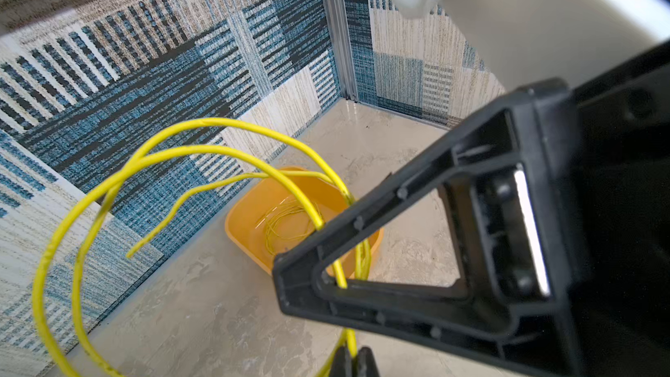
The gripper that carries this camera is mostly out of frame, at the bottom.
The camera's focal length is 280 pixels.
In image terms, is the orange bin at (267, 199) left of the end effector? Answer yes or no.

Yes

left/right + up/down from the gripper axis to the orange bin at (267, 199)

It's 15.8 cm to the left and 12.9 cm down in the gripper's frame.

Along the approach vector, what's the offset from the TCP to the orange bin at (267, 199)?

39.8 cm in the pointing direction.

